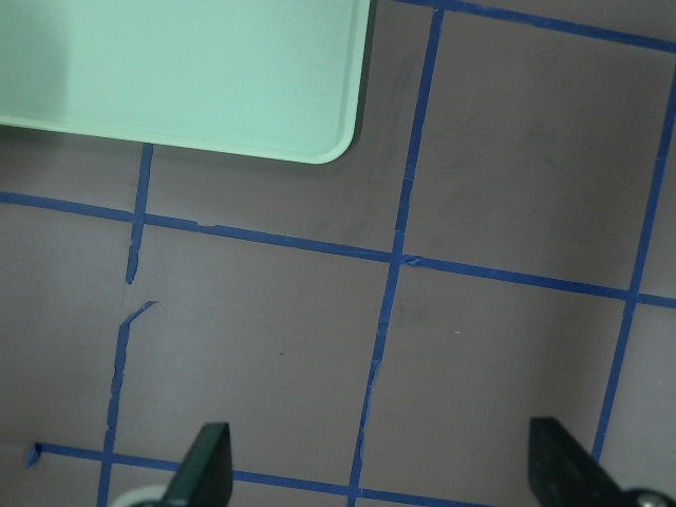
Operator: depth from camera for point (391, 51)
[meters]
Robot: Around 0.449 meters.
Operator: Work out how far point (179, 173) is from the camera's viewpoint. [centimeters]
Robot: Around 45.4 centimeters.
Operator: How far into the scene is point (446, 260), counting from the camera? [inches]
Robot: Around 18.6 inches.
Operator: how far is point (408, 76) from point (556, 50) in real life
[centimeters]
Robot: Around 14.0 centimeters.
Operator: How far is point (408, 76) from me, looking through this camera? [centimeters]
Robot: Around 45.2 centimeters.
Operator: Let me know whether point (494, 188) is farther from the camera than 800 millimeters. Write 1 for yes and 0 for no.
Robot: 0
